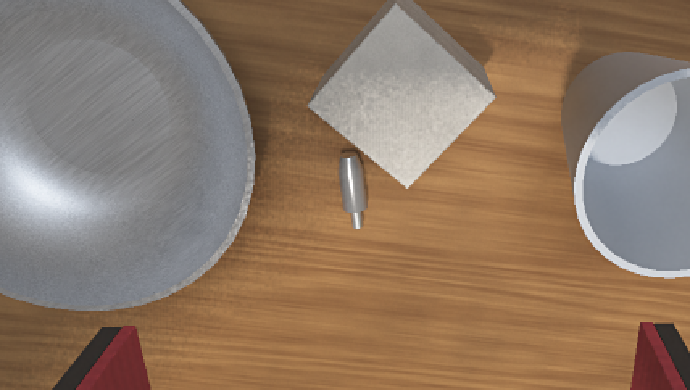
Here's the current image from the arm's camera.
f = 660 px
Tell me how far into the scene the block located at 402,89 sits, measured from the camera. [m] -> Roughly 0.252 m.
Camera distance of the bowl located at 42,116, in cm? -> Roughly 32.3 cm.
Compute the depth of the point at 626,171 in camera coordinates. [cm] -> Roughly 29.7 cm.
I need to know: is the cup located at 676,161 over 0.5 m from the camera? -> No.
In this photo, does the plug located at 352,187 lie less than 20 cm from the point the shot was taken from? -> No.
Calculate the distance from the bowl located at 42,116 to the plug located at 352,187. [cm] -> Roughly 14.2 cm.
